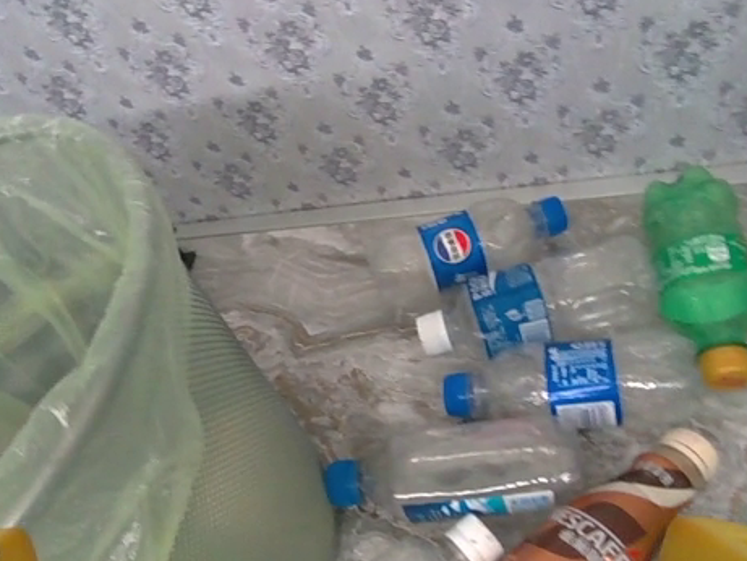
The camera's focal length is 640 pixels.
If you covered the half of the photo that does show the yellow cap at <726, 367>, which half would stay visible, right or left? left
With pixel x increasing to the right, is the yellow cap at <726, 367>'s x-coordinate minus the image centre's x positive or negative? positive
